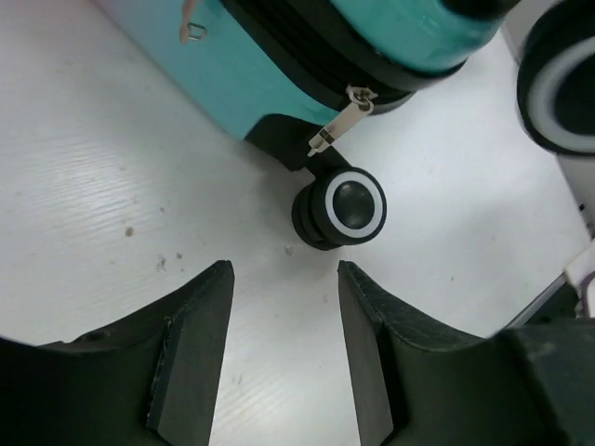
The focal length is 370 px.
Turn the image upside down: which of the black wheel near [349, 205] or the teal shell near [251, 74] would now appear higher?
A) the teal shell B) the black wheel

B

A guess about which side of the black wheel near [349, 205] the teal shell near [251, 74] is on turned out correct. Which side was guessed, right or left?
A) right B) left

B

Pulling a blind down over this picture from the top, which disappears first: the teal shell near [251, 74] or the black wheel near [349, 205]?
A) the teal shell B) the black wheel

A

If things can only be pushed leftward in the camera's view, which of the teal shell near [251, 74] or the black wheel near [349, 205] should be pushed to widen the gap between them?
A) the teal shell B) the black wheel

A

